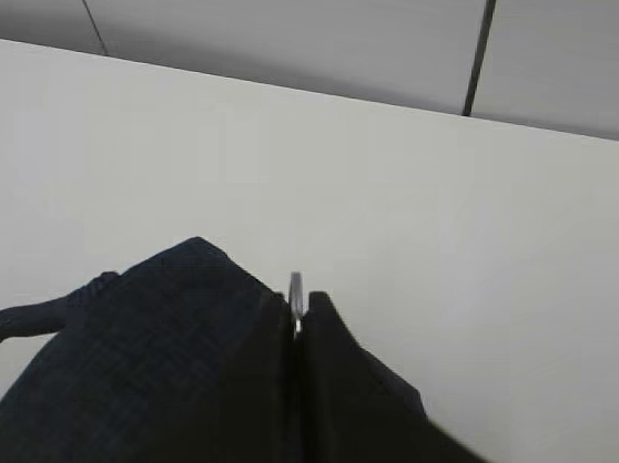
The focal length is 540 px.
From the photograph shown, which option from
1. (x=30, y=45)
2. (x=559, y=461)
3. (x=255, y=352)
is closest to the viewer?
(x=255, y=352)

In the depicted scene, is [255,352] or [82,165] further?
[82,165]

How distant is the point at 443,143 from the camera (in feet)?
1.529

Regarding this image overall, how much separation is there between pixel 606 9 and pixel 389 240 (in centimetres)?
21.2

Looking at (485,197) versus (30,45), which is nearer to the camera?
(485,197)

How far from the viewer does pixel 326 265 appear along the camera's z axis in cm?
39.9

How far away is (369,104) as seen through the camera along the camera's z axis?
0.505 meters

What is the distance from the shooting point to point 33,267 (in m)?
0.418

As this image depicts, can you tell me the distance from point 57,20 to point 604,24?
507 mm

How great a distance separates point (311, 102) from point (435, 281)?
0.222 meters

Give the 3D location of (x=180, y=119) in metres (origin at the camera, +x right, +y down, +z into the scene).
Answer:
(-0.122, -0.106, 0.510)

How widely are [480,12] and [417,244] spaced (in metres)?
0.174

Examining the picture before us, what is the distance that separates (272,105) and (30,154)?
226 mm

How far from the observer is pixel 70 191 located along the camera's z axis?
464mm

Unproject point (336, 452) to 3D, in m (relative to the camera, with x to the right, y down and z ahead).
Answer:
(0.003, 0.026, 0.065)

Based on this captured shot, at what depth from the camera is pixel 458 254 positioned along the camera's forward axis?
0.396 m

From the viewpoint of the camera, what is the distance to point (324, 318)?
0.103 m

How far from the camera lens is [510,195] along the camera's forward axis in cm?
42.6

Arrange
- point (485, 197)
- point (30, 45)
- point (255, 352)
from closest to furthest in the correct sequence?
point (255, 352) → point (485, 197) → point (30, 45)

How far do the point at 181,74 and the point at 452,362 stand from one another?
385 millimetres

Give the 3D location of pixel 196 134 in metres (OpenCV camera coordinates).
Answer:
(-0.104, -0.089, 0.497)

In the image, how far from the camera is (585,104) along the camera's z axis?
1.417 feet
